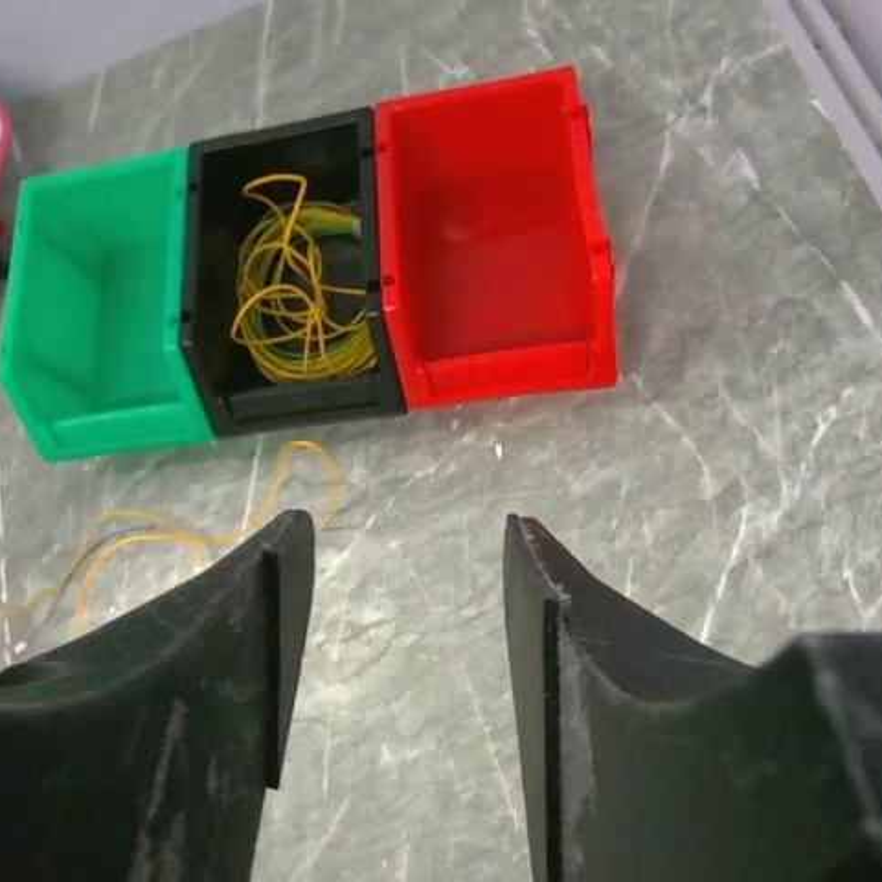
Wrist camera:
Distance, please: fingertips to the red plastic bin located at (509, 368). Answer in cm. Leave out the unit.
30.5
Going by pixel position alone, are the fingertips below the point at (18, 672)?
no
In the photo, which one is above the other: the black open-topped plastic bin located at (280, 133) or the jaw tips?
the black open-topped plastic bin located at (280, 133)
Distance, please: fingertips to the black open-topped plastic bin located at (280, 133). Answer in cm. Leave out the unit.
40.5
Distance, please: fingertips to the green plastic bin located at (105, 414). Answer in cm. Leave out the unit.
39.3
